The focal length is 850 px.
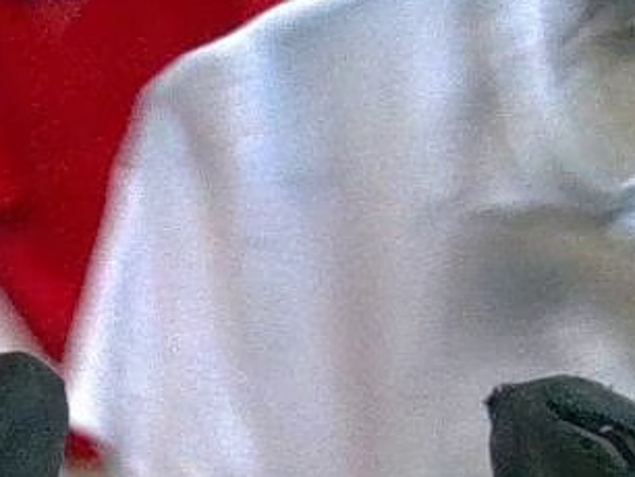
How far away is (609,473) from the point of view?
7.8 cm

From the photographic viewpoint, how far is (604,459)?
0.08m

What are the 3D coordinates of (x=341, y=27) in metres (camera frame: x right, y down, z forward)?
(0.006, -0.060, 0.256)

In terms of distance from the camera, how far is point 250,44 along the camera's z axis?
259 millimetres

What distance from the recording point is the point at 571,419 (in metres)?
0.09

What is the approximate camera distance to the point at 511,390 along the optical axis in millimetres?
100

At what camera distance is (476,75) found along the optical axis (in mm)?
252

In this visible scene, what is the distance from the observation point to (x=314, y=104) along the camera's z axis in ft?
0.88

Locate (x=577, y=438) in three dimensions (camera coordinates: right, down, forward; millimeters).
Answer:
(25, 19, 83)

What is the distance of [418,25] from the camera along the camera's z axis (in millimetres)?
252

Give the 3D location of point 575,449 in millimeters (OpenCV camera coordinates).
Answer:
(25, 20, 83)

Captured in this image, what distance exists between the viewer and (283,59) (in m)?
0.26
